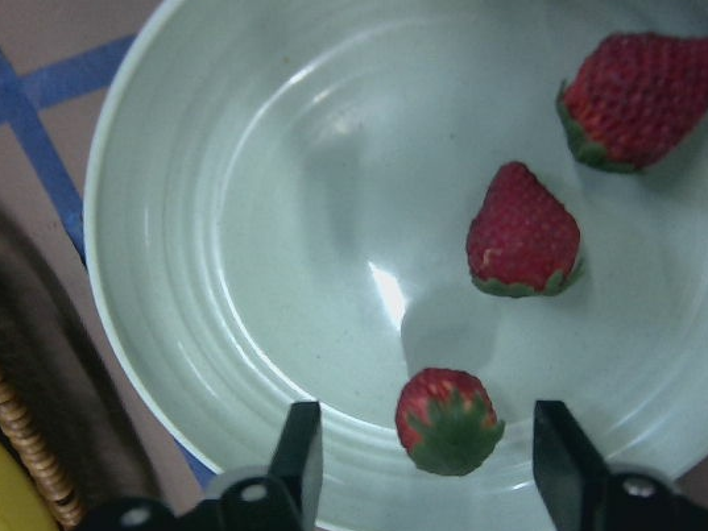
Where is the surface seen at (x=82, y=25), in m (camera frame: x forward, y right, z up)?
(0.169, -0.072, 0.064)

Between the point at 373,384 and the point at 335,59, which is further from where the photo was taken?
the point at 373,384

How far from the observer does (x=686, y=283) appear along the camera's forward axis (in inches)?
6.96

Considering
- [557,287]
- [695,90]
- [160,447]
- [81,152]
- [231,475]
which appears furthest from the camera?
[160,447]

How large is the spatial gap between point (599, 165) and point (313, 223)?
0.080m

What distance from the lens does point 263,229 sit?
184mm

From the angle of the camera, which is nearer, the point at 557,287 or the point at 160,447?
the point at 557,287

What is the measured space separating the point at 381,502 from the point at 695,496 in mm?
130

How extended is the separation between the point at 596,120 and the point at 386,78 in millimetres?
54

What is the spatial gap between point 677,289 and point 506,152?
6.6 centimetres

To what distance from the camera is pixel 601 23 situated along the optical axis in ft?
0.487

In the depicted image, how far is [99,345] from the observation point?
8.55 inches

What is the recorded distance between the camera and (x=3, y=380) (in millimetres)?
184

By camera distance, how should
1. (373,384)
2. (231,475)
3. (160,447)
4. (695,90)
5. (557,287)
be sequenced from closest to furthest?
(231,475) < (695,90) < (557,287) < (373,384) < (160,447)

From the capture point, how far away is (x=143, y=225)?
0.578ft

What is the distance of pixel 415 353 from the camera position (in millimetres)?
200

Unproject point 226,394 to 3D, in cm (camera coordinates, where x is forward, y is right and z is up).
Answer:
(20.3, -4.2, -4.2)

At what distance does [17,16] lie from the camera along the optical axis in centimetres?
17.0

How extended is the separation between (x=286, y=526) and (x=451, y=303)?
10.7 centimetres

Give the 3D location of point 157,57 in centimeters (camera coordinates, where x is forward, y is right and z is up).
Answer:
(15.1, -4.7, 5.0)

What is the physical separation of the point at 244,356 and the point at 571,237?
10.8 centimetres

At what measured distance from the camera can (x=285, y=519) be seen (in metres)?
0.099

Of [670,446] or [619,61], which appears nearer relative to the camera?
[619,61]
